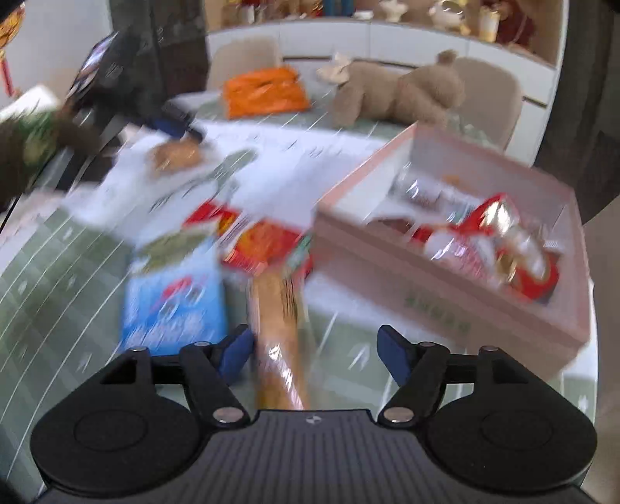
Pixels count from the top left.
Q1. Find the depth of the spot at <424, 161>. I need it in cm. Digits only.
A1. 30.3

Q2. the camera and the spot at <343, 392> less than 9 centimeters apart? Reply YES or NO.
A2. NO

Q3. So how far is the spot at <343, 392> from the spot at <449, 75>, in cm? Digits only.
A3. 47.0

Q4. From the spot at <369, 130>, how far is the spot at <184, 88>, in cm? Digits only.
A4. 153.7

